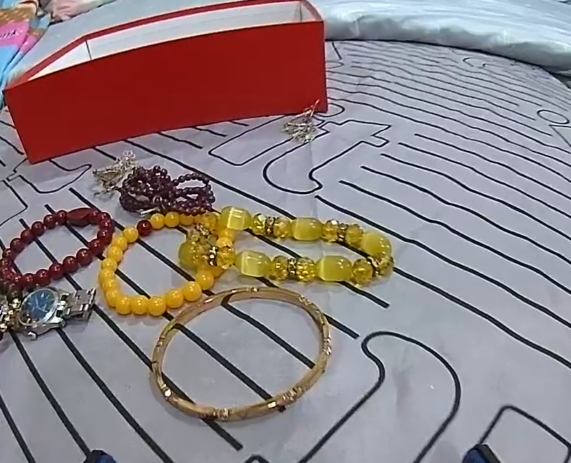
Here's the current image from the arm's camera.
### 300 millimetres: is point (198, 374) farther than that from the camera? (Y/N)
N

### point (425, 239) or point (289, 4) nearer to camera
Going with point (425, 239).

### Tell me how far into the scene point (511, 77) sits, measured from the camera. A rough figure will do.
370 millimetres.

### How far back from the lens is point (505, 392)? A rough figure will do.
Looks like 122 millimetres.

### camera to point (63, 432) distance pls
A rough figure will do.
Somewhere near 124 millimetres.

